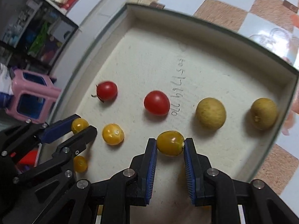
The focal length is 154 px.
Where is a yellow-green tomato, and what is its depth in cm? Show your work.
Location: (170, 143)
Edges: (169, 156), (171, 130)
Apparent size = √((171 − 169)² + (156 − 130)²) = 26 px
True size ≈ 2.0 cm
Depth = focal length × true size / apparent size = 154 × 2.0 / 26 = 11.8 cm
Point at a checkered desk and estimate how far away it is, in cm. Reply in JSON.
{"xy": [268, 6], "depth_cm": 14.6}
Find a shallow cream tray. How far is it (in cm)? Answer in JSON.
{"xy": [198, 24], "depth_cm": 13.2}
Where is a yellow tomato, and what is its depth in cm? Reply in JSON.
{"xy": [113, 133], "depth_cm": 14.1}
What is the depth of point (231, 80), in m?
0.14
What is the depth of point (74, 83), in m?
0.17
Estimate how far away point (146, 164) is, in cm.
8.5
